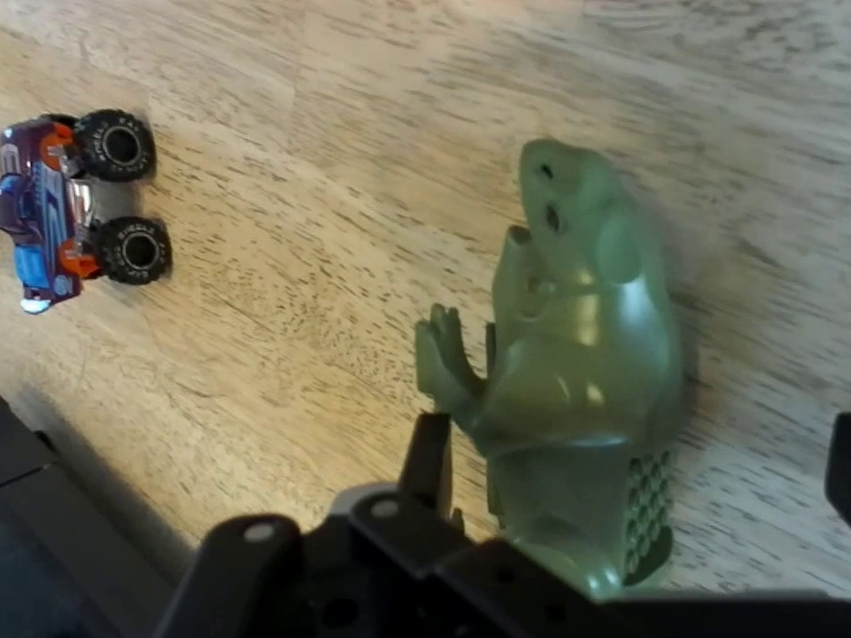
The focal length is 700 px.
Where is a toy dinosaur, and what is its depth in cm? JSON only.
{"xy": [583, 374], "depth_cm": 15.1}
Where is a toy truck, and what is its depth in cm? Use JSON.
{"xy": [46, 213], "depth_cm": 26.5}
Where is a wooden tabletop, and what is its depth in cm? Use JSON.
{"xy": [352, 143], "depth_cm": 22.6}
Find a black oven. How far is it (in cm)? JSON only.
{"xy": [7, 566], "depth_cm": 32.0}
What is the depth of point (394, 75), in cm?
21.1
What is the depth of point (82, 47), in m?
0.296
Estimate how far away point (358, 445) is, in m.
0.256
